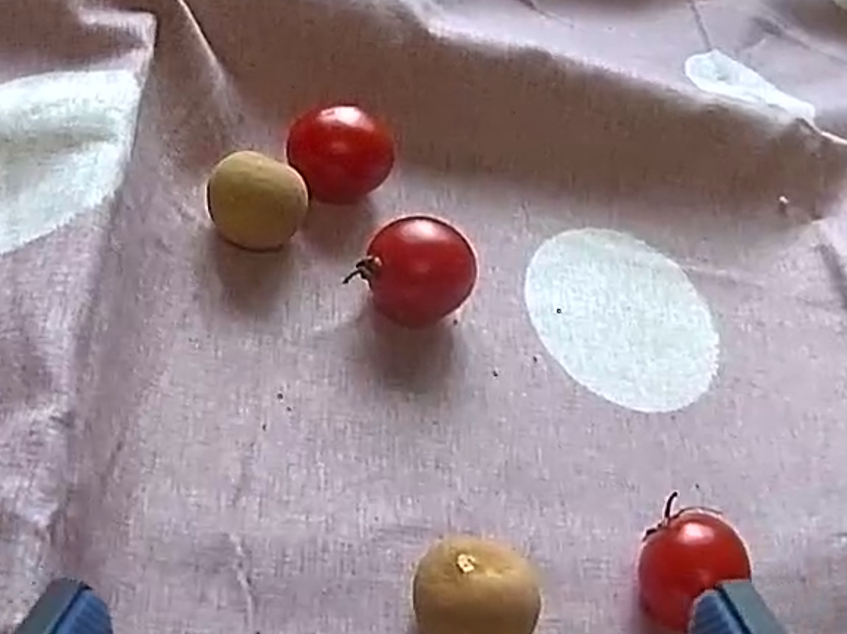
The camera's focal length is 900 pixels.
1. Rotate this image 180 degrees: would the smaller tan fruit at [255, 201] then appear lower than the tan round fruit at [475, 599]?
Yes
2. If this image were rotated 180 degrees, on which side of the tan round fruit at [475, 599] would the smaller tan fruit at [255, 201] be, right or left?
Right
3. Reading the image from its top edge downward, does the red tomato at [692, 562] come after the smaller tan fruit at [255, 201]?
Yes
4. To blur out the smaller tan fruit at [255, 201] for privacy, which half of the image can stay sharp, left or right?
Right
